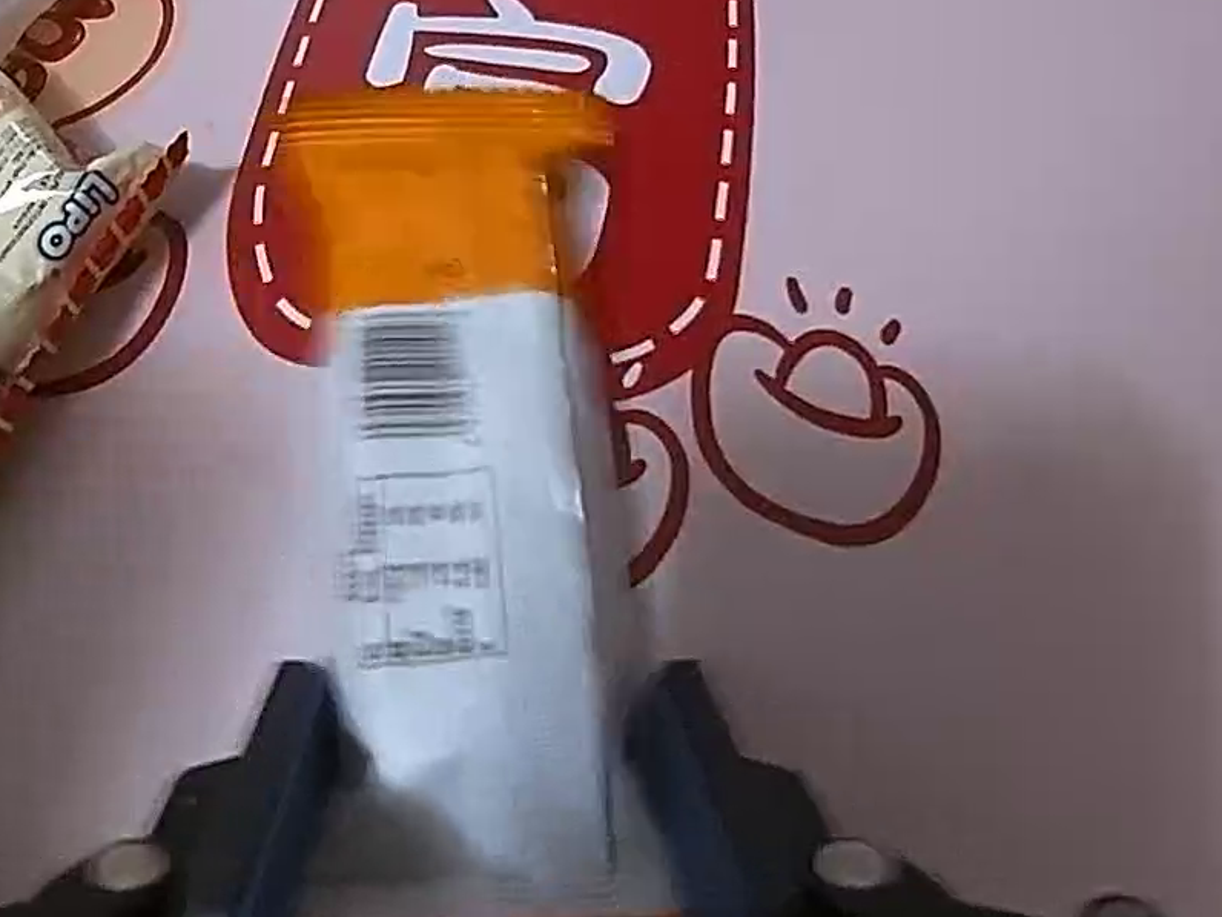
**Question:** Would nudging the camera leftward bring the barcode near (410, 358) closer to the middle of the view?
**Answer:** Yes.

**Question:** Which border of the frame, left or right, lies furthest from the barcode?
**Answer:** Right.

